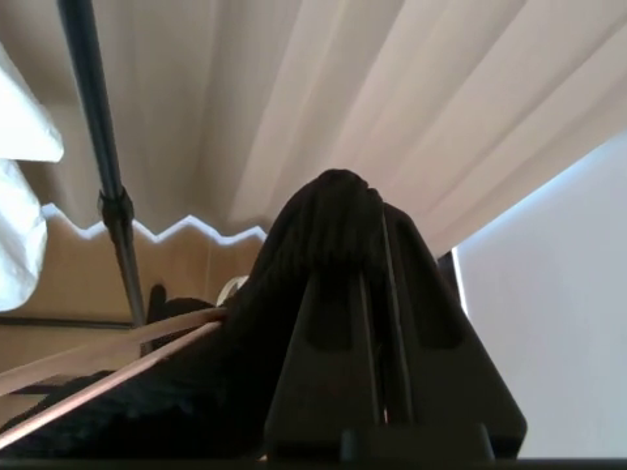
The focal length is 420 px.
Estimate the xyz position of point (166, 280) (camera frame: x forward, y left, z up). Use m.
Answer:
(1.239, 0.419, -0.130)

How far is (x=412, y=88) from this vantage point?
2.585 ft

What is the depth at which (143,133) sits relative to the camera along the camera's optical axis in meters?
0.90

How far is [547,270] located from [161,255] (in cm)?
109.3

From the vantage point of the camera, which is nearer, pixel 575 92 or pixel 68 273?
pixel 575 92

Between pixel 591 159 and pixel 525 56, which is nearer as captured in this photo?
pixel 525 56

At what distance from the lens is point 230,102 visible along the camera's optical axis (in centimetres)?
82.9

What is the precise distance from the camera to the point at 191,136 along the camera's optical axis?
0.92 metres

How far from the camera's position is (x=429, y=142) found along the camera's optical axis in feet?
3.08

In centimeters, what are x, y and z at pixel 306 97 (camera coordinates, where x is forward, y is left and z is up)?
(80.3, 1.1, 26.1)

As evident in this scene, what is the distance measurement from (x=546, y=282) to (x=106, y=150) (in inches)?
43.98

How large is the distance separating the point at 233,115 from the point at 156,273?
591mm

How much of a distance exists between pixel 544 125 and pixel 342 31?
1.694ft

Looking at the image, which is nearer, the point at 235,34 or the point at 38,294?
the point at 235,34

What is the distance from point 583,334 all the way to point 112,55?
114.8 cm

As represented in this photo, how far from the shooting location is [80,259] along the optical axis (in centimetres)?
119.5

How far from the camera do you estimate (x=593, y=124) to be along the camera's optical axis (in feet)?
2.93

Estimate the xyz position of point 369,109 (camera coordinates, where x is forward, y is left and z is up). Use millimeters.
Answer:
(835, -113, 251)

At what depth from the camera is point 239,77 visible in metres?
0.77

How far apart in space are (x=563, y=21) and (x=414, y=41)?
9.55 inches

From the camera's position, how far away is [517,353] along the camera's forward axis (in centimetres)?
115.3
